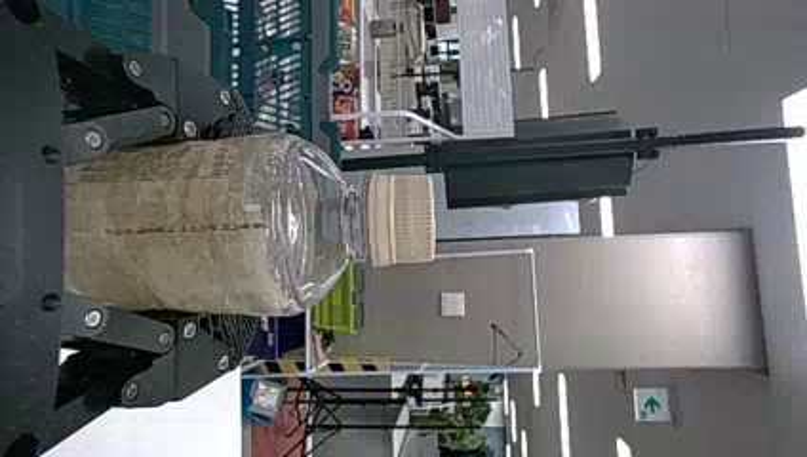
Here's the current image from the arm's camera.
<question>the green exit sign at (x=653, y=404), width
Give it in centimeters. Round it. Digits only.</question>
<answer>24</answer>
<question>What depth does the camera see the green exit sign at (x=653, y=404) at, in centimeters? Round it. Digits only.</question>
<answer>298</answer>
